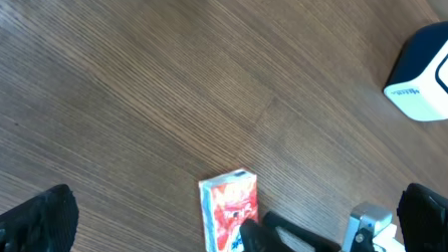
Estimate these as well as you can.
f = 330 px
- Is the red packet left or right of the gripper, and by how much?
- 9 mm to the left
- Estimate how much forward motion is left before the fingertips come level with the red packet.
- 158 mm
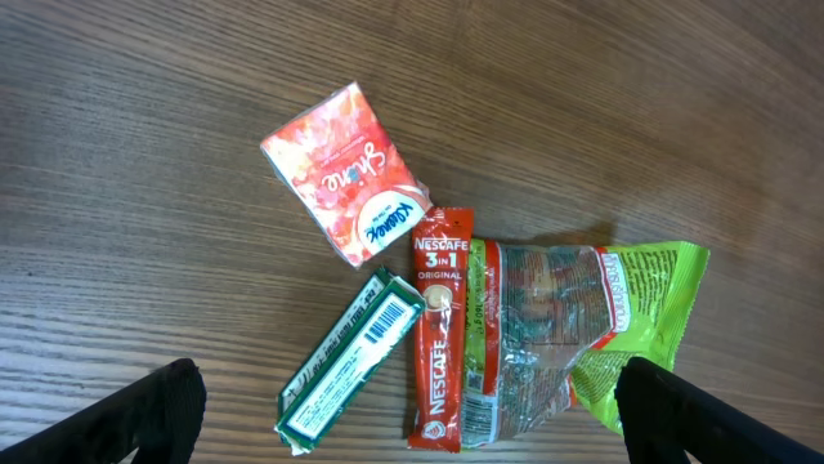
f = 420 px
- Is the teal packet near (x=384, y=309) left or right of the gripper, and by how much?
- 14 mm to the left
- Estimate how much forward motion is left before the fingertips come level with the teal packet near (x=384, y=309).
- 100 mm
